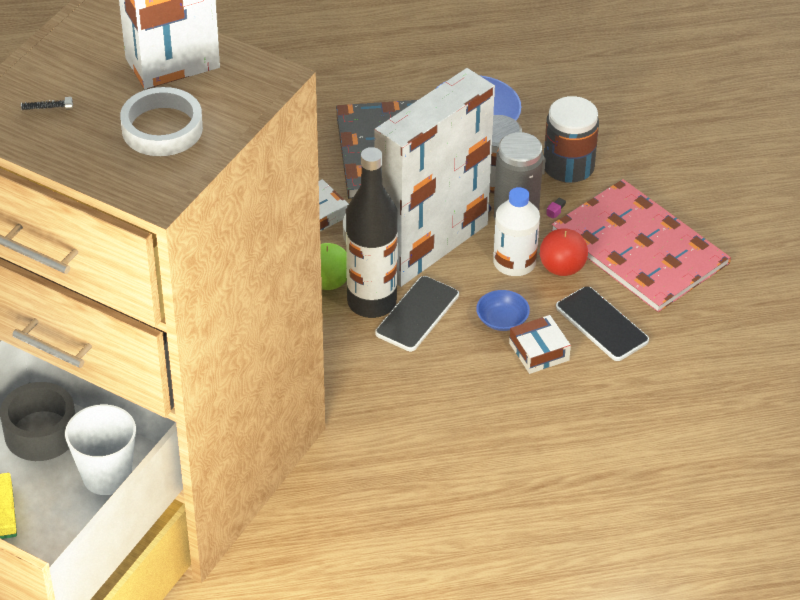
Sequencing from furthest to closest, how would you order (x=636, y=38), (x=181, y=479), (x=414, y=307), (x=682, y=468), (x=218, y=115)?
(x=636, y=38) → (x=414, y=307) → (x=682, y=468) → (x=181, y=479) → (x=218, y=115)

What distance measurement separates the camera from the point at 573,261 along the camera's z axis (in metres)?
3.250

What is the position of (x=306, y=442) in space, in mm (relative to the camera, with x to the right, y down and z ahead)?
(-133, 203, 3032)

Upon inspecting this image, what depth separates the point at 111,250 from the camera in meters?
2.462

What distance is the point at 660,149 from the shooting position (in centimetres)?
349.7

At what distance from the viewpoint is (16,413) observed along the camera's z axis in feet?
9.288

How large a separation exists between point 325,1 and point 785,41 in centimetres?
80.7

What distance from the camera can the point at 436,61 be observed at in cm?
364.7

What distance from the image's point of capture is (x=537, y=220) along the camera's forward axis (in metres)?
3.234

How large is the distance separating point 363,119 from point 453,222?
0.320 metres

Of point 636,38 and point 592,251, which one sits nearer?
point 592,251

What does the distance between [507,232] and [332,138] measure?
0.424 m

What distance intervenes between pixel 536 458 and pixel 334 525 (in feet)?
1.021

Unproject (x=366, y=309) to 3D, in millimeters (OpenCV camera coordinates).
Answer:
(-51, 14, 3217)

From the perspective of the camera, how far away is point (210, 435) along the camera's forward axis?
2725 millimetres

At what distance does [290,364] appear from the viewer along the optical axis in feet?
9.417

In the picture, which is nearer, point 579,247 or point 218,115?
point 218,115
